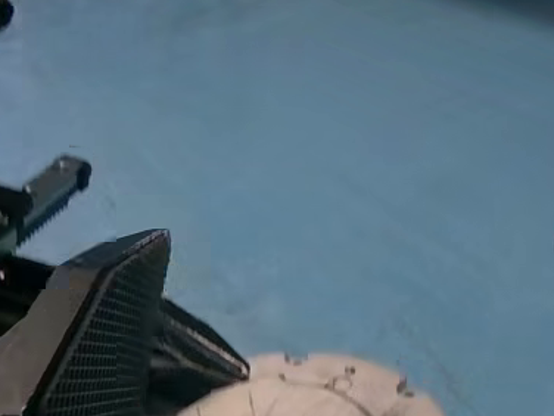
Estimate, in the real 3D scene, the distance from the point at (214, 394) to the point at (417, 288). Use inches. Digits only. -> 5.5
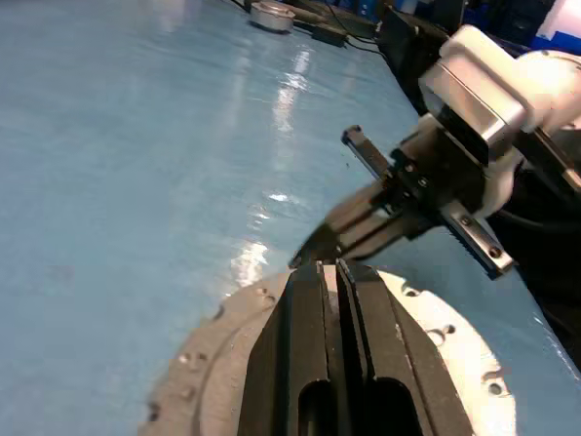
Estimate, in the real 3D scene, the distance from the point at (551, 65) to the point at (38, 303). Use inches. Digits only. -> 11.5
